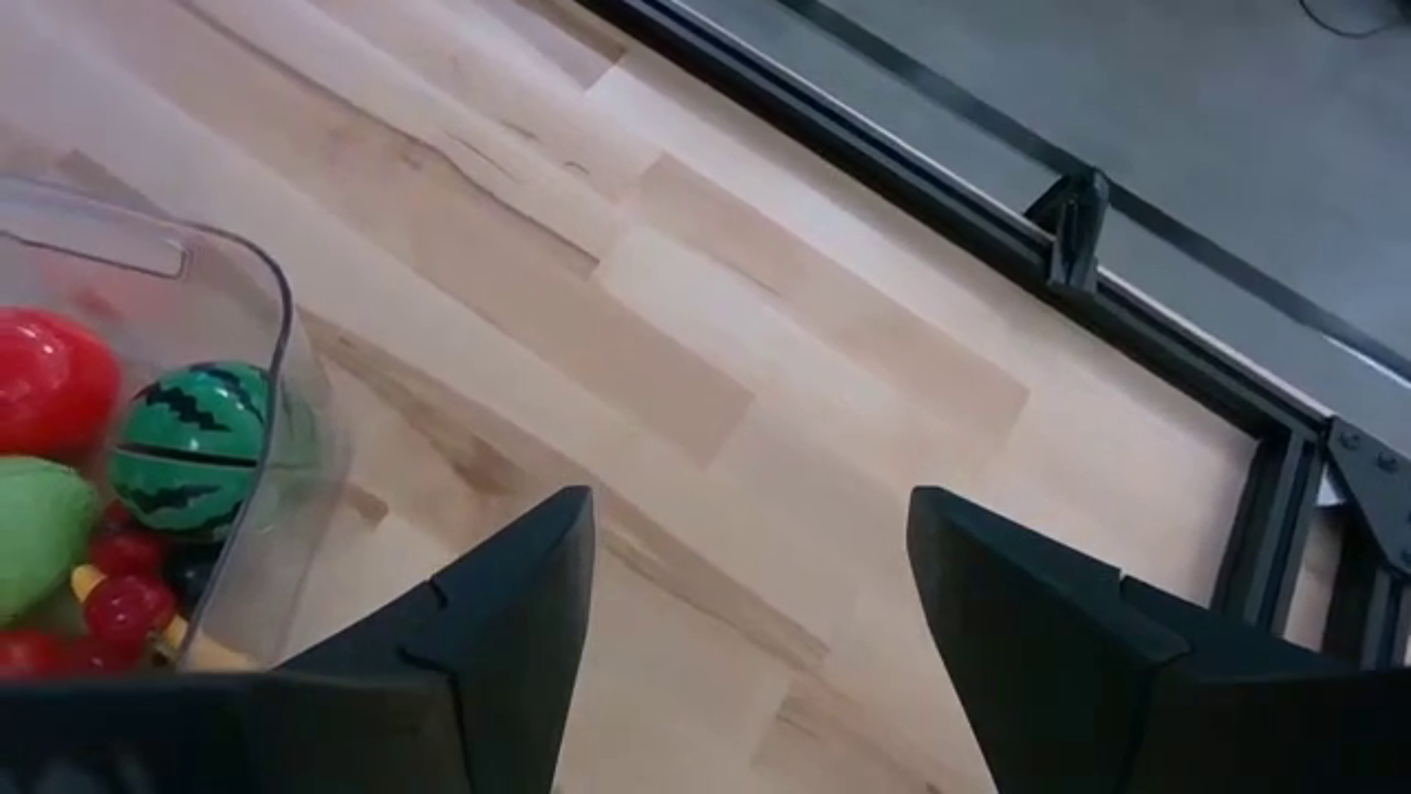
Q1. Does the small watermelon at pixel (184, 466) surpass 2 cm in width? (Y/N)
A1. Y.

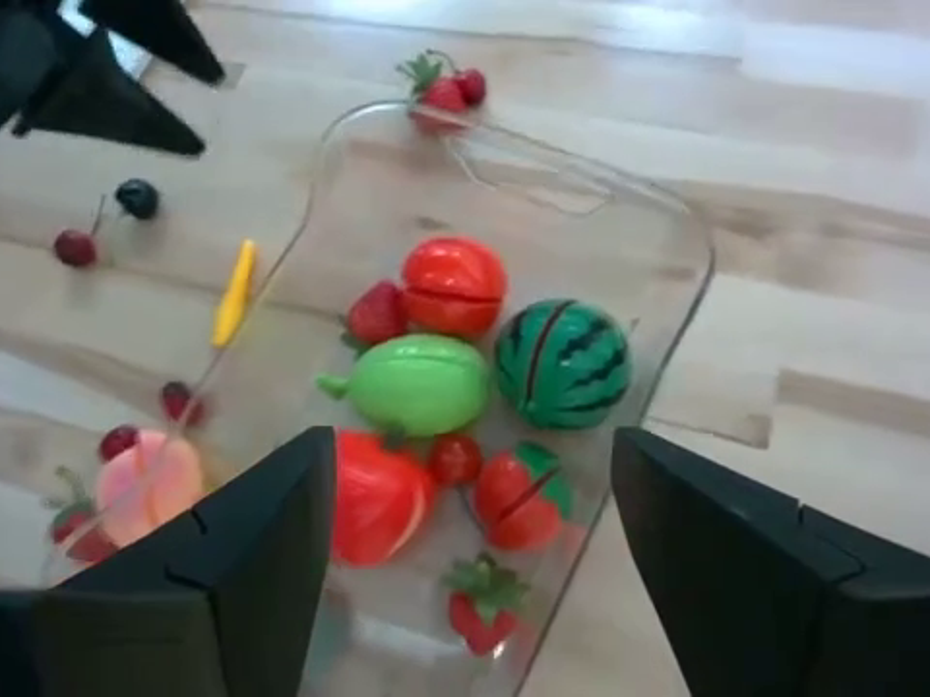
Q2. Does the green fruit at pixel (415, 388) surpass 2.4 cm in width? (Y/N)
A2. Y.

